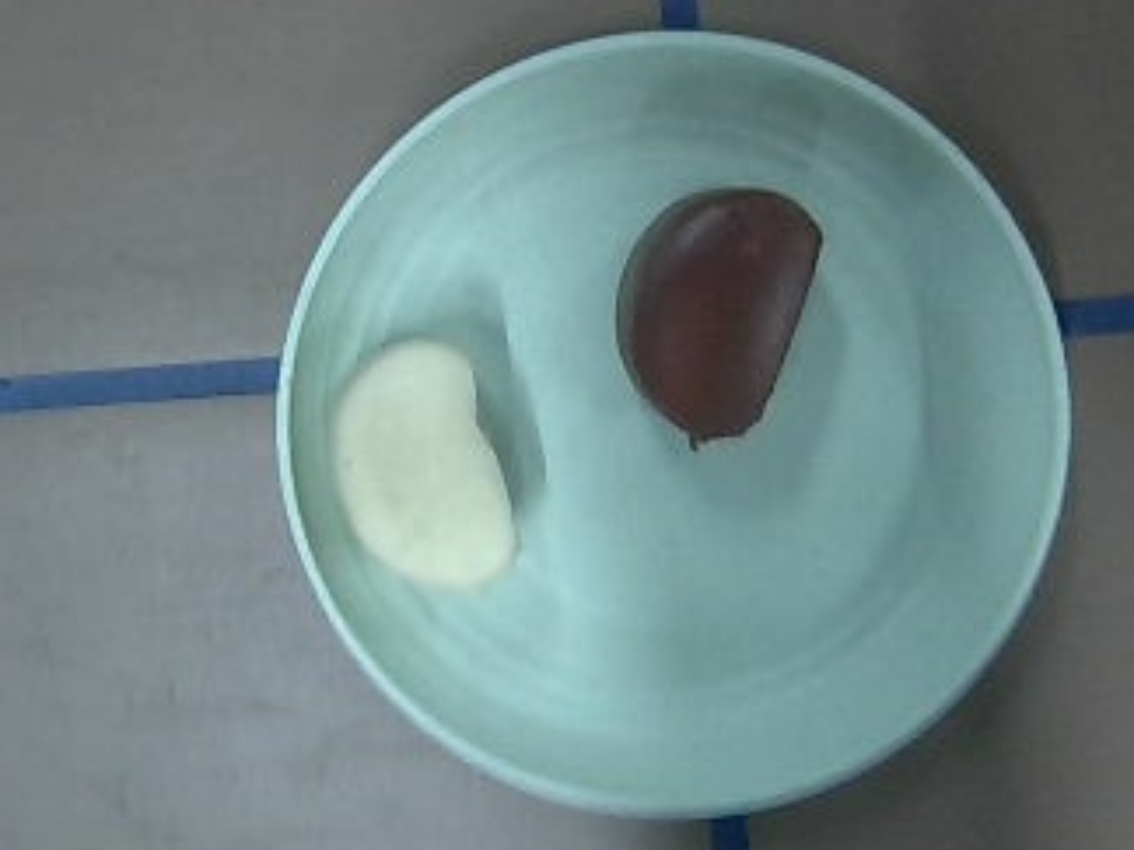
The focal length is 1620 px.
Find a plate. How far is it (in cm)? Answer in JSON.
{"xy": [722, 624], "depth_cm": 43.9}
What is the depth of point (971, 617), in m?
0.42
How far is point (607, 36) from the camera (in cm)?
42.6
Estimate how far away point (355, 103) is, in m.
0.43
